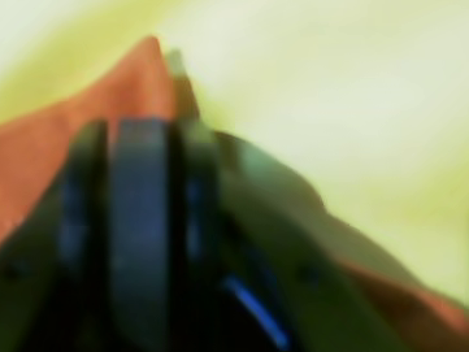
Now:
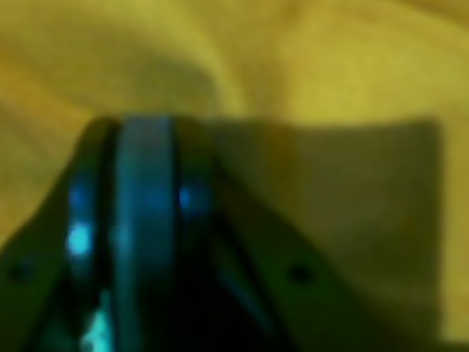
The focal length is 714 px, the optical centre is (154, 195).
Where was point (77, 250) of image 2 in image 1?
on the gripper
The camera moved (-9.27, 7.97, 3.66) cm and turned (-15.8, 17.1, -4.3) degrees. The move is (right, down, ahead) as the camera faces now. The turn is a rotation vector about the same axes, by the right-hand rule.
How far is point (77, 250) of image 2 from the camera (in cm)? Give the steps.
In image 1: it moves with the camera, so can't triangulate
Depth by eye ~ 8.6 cm
